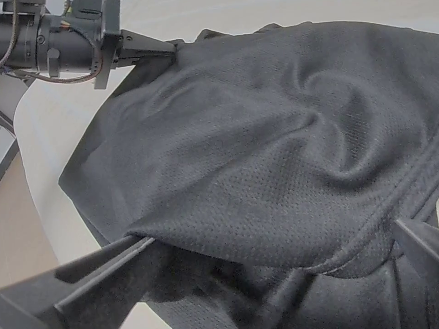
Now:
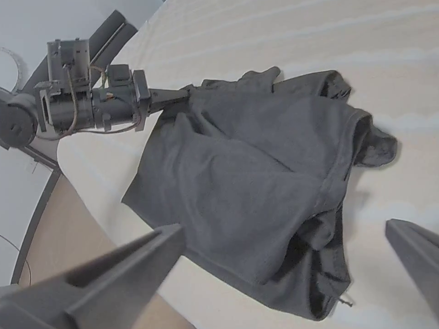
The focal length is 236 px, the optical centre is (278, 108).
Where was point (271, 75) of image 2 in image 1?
[303, 29]
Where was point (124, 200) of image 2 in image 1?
[61, 180]
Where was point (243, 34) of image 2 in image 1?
out of view
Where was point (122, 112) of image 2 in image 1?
[77, 52]
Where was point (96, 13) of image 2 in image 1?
out of view
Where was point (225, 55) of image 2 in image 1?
[230, 12]
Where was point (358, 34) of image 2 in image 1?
[419, 2]
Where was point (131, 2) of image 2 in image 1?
out of view
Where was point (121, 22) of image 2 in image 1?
out of view
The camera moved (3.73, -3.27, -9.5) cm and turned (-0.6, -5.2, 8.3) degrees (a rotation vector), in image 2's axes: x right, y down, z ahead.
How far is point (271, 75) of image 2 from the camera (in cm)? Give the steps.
Same point in image 1: (303, 29)
Lens distortion: small
Corrected for the turn = (303, 29) rotated by (0.6, 5.2, -8.3) degrees = (313, 21)
Disparity in y = 21 - 75 = -54 px
Pixels from centre = 21 - 108 = -87 px
Depth = (focal length × move down - pixels from centre × move ahead) / disparity = (236 × (-3.27) - (-87) × (-9.5)) / (-54) = (-771.72 - 826.5) / (-54) = -1598.22 / (-54) = 29.6 cm
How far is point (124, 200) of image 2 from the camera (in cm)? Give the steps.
Same point in image 1: (61, 180)
Lens distortion: too large to triangulate
Depth ≈ 29.2 cm
